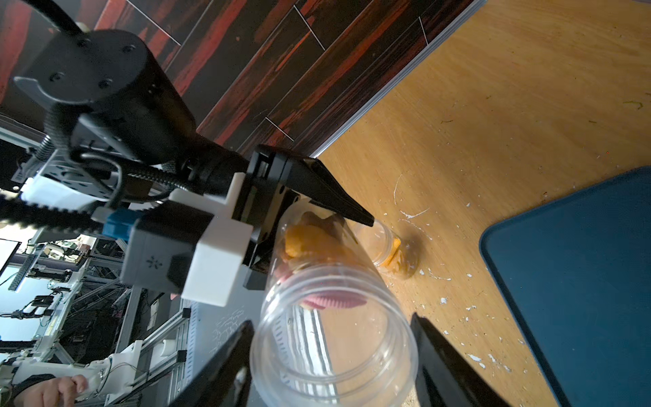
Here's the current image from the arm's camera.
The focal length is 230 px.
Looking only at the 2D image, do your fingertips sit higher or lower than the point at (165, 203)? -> Lower
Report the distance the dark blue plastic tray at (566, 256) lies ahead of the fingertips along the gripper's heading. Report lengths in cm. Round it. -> Approximately 17cm
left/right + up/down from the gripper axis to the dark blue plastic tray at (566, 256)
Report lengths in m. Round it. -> Right 0.29m, down 0.10m
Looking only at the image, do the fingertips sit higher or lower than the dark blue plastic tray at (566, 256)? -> Lower
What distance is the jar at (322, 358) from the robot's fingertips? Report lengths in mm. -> Approximately 10mm
